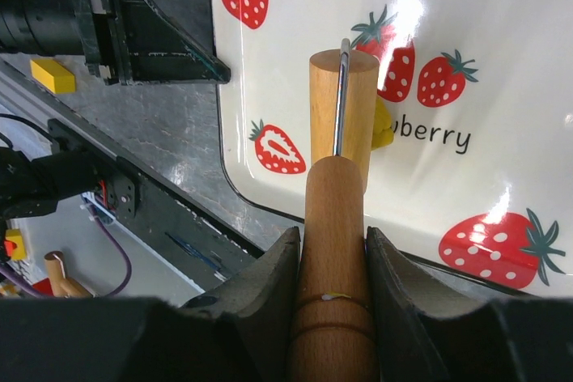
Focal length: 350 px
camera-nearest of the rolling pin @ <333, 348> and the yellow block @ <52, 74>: The rolling pin
